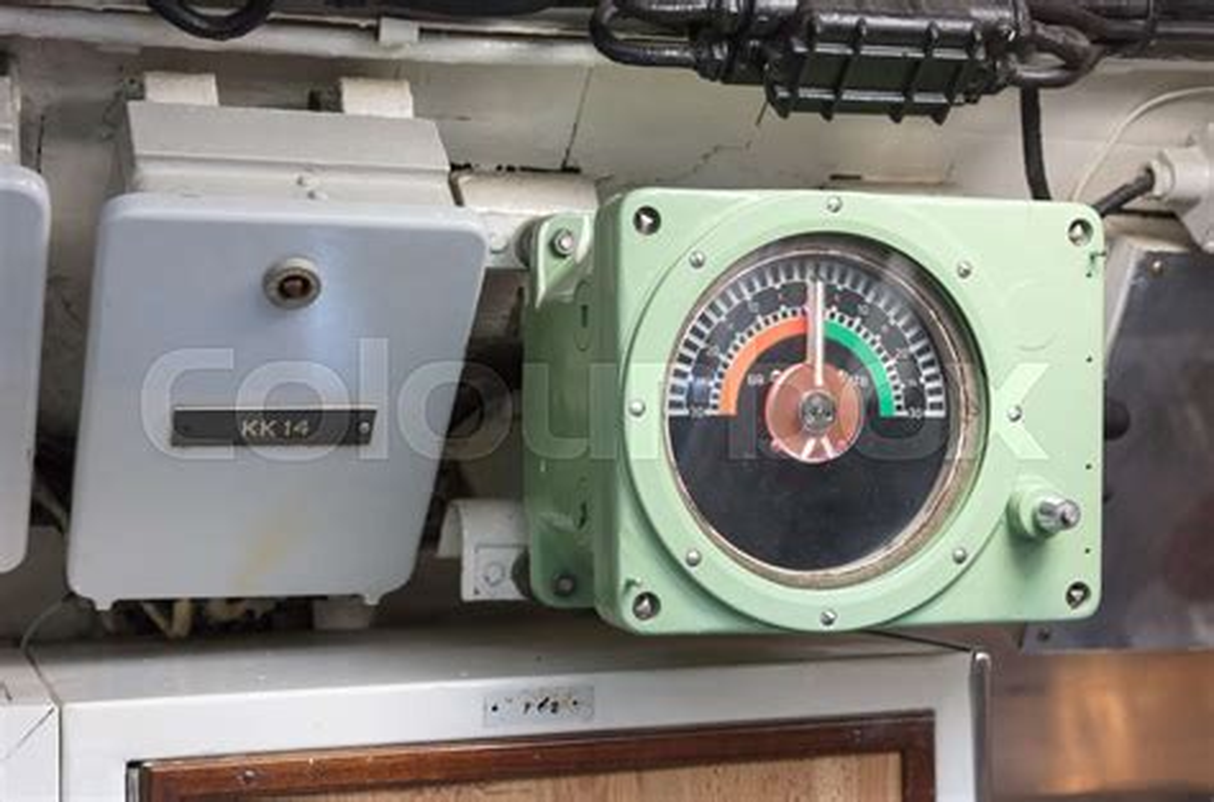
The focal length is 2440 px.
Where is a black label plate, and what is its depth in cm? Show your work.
Pixel: (272, 426)
Endpoints: (172, 426), (372, 426)
Size in the image = 372 - 172 = 200 px
Actual size ≈ 11.8 cm
Distance = focal length × actual size / size in the image = 2440 × 11.8 / 200 = 144.0 cm
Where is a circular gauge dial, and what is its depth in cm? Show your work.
Pixel: (820, 411)
Endpoints: (810, 582), (833, 237)
Size in the image = √((833 - 810)² + (582 - 237)²) = 346 px
Actual size ≈ 19.6 cm
Distance = focal length × actual size / size in the image = 2440 × 19.6 / 346 = 138.2 cm
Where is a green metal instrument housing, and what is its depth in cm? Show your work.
Pixel: (631, 349)
Endpoints: (523, 416), (1102, 406)
Size in the image = √((1102 - 523)² + (416 - 406)²) = 579 px
Actual size ≈ 33.0 cm
Distance = focal length × actual size / size in the image = 2440 × 33.0 / 579 = 139.1 cm
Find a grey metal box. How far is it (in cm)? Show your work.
Pixel: (270, 365)
Endpoints: (106, 605), (398, 206)
Size in the image = √((398 - 106)² + (605 - 206)²) = 494 px
Actual size ≈ 28.9 cm
Distance = focal length × actual size / size in the image = 2440 × 28.9 / 494 = 142.7 cm
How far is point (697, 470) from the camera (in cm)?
136.3
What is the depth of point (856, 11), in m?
1.406
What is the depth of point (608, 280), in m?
1.354
